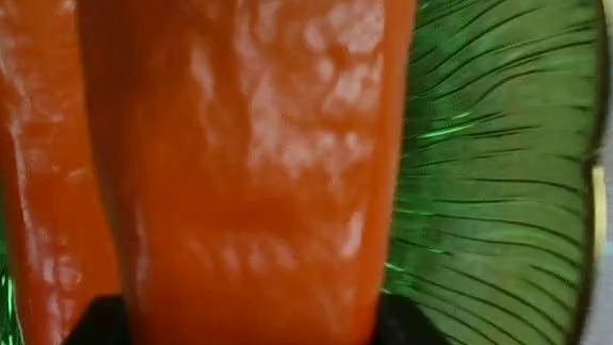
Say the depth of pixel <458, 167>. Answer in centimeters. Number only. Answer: 23
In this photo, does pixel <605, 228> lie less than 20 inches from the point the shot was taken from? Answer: yep
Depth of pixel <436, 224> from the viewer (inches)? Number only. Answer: 9
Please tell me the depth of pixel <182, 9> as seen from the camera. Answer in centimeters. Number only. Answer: 8
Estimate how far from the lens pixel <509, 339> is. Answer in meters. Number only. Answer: 0.23
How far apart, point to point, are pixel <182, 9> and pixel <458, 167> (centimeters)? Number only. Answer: 15
